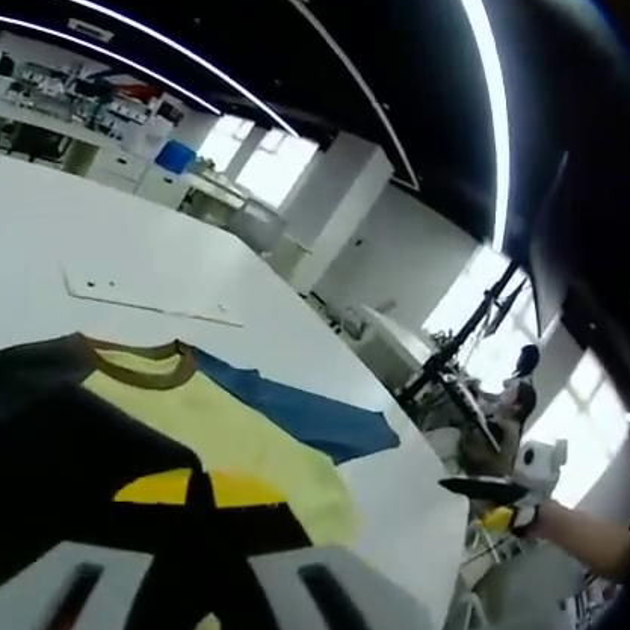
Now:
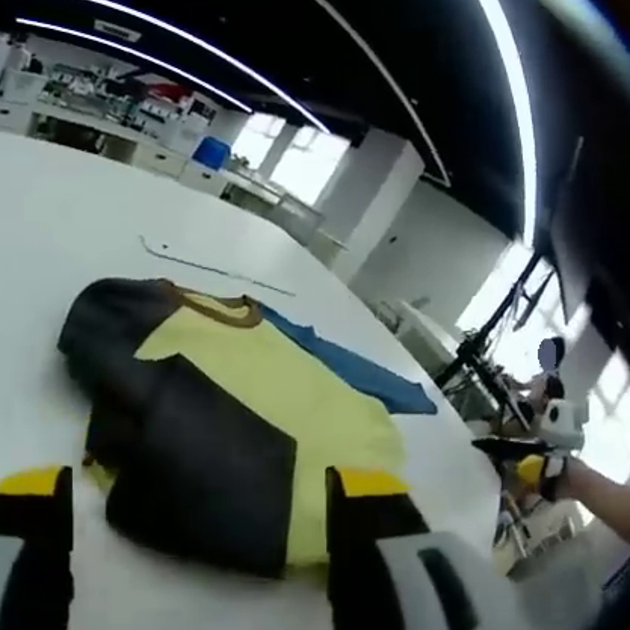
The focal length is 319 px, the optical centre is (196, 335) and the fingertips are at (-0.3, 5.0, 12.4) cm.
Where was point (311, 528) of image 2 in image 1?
out of view
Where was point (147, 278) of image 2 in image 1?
[58, 337]
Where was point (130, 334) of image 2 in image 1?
[25, 421]
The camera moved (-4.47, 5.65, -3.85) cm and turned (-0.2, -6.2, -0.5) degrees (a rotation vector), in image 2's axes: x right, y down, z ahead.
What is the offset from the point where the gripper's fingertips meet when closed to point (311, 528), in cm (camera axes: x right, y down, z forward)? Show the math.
Same point in image 1: out of view, so can't triangulate
Estimated depth: about 13.5 cm
Right of the camera: about 6.0 cm
Down from the camera: about 9.9 cm
Offset = (right, down, depth) - fingertips = (6.0, 9.9, 13.5) - (-0.3, 5.0, 12.4) = (6.3, 4.9, 1.1) cm
Is that point where the fingertips would close? no
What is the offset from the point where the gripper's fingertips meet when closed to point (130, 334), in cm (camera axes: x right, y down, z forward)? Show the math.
Same point in image 1: (25, 421)
Lens distortion: too large to triangulate
Estimated depth: about 24.0 cm
Right of the camera = (x - centre x) * depth / focal length = (130 - 196) * 24.0 / 319 = -5.0 cm
Down from the camera = (y - centre y) * depth / focal length = (334 - 335) * 24.0 / 319 = -0.1 cm
Offset = (right, down, depth) - fingertips = (-5.0, -0.1, 24.0) - (-0.3, 5.0, 12.4) = (-4.7, -5.1, 11.6) cm
Is that point where the fingertips would close? no
